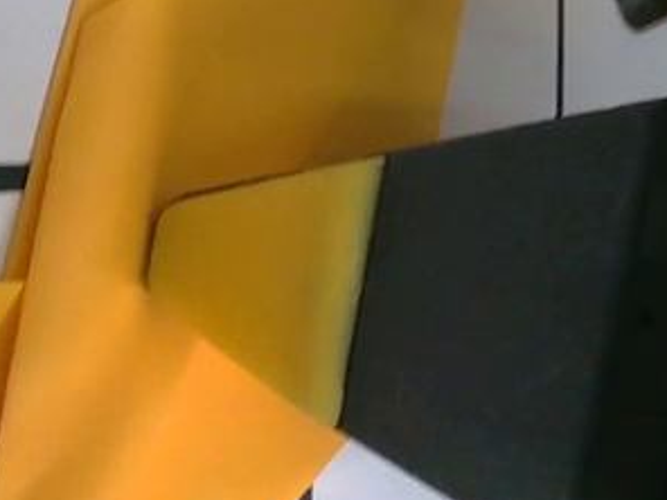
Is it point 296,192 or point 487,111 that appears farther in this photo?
point 487,111

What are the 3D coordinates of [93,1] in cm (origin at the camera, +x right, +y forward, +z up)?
(-3.5, 12.7, 3.7)

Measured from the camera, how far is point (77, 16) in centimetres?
12.5

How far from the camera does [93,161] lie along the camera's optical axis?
4.97 inches

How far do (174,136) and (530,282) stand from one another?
0.197ft

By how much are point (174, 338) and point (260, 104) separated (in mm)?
43

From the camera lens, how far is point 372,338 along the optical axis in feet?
0.376

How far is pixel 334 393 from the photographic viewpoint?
0.115m

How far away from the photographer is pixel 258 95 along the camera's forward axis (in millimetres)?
153

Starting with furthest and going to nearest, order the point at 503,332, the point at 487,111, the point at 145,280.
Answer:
the point at 487,111
the point at 145,280
the point at 503,332

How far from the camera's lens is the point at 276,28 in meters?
0.155

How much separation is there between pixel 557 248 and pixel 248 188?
4.2 cm

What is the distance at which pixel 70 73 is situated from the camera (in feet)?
0.412

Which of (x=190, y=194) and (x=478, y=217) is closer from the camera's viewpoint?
(x=478, y=217)

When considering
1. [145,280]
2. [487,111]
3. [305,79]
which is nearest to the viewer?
[145,280]

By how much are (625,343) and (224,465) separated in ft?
0.241

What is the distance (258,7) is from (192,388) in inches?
2.56

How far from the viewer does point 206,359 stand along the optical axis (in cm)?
14.7

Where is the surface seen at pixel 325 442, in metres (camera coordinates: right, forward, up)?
(-0.002, 0.171, -0.037)

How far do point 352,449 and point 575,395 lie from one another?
0.080 metres

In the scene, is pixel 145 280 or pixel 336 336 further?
pixel 145 280

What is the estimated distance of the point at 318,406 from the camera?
0.114 metres

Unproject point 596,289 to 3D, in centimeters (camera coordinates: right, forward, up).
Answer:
(3.0, 10.9, -0.5)
